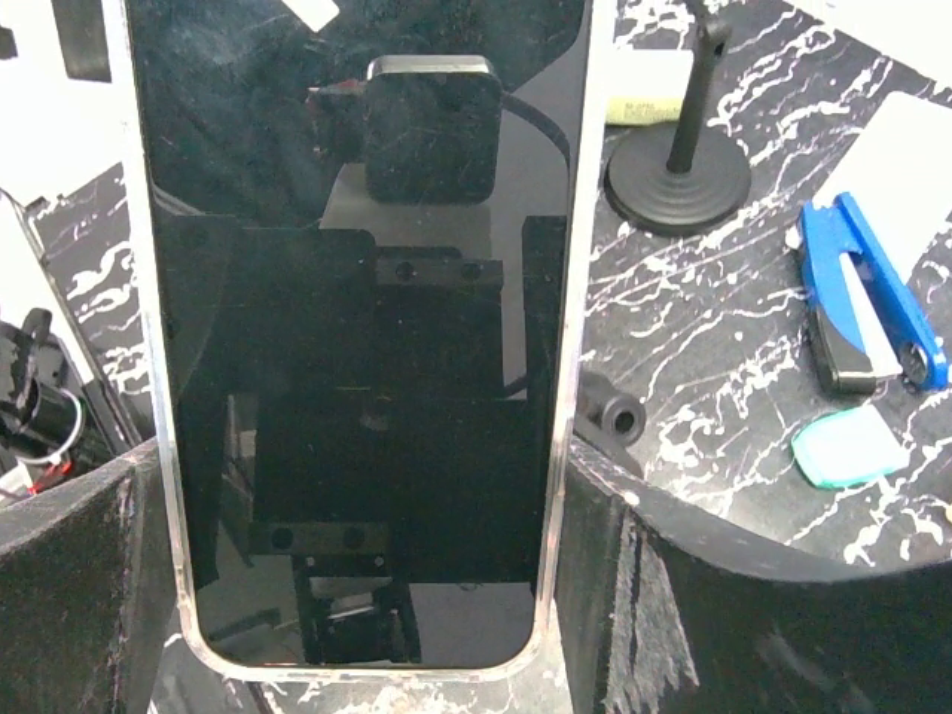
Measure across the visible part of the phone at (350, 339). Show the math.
True span ≈ 7.2 cm
Opposite edges: (148, 339), (579, 339)
Span in the image = 579 - 148 = 431 px
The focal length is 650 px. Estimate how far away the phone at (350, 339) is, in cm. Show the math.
Depth = focal length * true span / span in the image = 650 * 7.2 / 431 = 10.9 cm
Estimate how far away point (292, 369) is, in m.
0.11
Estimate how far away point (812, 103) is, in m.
0.54
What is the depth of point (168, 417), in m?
0.11
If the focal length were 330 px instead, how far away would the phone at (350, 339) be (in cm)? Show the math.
Depth = focal length * true span / span in the image = 330 * 7.2 / 431 = 5.5 cm
